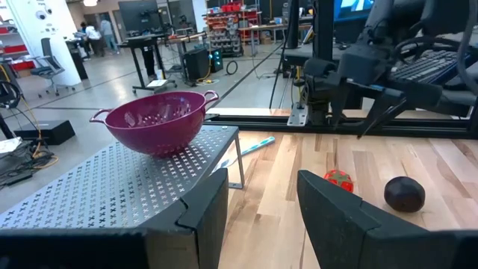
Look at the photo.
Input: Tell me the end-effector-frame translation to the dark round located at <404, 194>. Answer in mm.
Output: 247 mm to the right, then 159 mm down, then 229 mm forward
